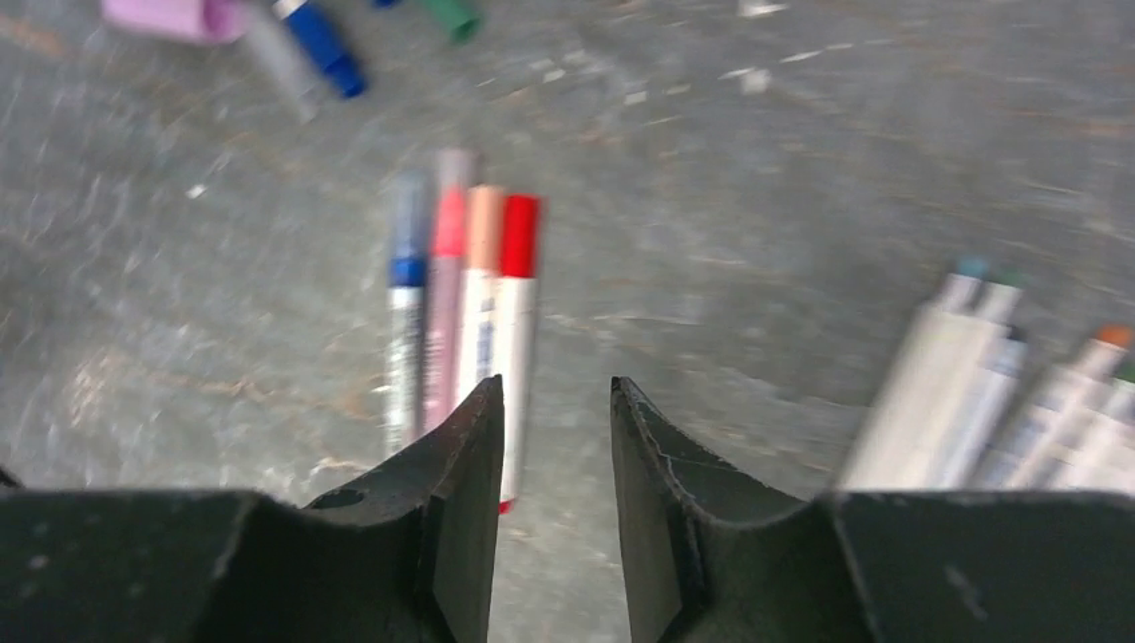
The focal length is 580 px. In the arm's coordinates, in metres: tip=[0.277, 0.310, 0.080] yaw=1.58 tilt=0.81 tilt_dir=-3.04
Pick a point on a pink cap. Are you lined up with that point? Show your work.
Pink cap: pixel (451, 208)
Going straight down, the gripper lands at: (579, 350)
Gap right in the picture ≈ -0.048 m
Gap up in the picture ≈ 0.054 m
Picture right, in the arm's axes = (cos(yaw), sin(yaw)) = (cos(1.58), sin(1.58)) = (-0.009, 1.000)
Picture up, in the arm's axes = (-sin(yaw), cos(yaw)) = (-1.000, -0.009)
Move = gap right · picture right + gap up · picture up = -0.048 · (-0.009, 1.000) + 0.054 · (-1.000, -0.009) = (-0.054, -0.048) m
New position = tip + move = (0.277, 0.310) + (-0.054, -0.048) = (0.223, 0.262) m
Distance to move = √((-0.054)² + (-0.048)²) = 0.072 m
Lined up (within 0.02 m)? 0.072 ≥ 0.02, so no
